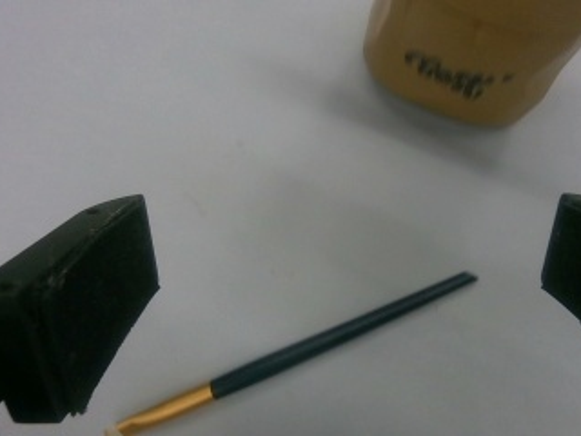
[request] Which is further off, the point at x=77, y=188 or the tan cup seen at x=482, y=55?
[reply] the point at x=77, y=188
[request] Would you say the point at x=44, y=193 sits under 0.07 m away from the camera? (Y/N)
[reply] N
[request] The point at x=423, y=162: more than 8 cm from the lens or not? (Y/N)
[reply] Y
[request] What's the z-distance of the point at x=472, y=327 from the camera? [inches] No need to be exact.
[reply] about 6 in
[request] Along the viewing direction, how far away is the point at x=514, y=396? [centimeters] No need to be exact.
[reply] about 14 cm
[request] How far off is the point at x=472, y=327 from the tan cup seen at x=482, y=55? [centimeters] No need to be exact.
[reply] about 10 cm
